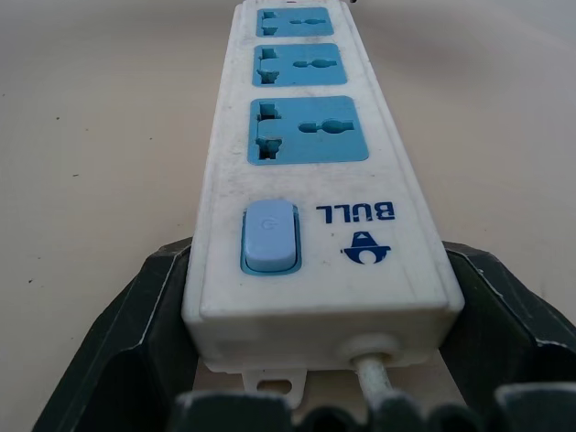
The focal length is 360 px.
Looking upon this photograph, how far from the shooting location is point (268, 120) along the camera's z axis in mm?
107

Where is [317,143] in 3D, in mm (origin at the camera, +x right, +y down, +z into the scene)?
(8, -20, 98)

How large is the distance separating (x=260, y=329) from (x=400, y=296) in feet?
0.089

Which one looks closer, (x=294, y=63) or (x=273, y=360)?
(x=273, y=360)

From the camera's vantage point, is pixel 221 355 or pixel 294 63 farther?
pixel 294 63

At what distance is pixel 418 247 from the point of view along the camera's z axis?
7.4cm

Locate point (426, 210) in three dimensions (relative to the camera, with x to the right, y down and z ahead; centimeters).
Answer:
(3.1, -0.1, 8.1)

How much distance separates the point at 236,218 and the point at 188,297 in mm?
20

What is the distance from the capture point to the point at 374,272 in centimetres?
7.0

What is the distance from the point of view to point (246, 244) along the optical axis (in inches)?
2.81

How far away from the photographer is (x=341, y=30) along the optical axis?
0.151 metres

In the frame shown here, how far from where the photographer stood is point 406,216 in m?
0.079

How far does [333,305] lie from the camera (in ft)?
0.218

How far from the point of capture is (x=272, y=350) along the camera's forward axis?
0.075 meters

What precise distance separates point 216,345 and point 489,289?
0.053m

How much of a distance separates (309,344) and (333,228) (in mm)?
24

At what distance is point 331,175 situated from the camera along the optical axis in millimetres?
89

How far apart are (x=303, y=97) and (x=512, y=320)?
84 mm

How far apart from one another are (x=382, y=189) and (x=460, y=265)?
2.4 centimetres

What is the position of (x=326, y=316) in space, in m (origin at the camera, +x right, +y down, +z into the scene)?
(0.007, 0.018, 0.067)
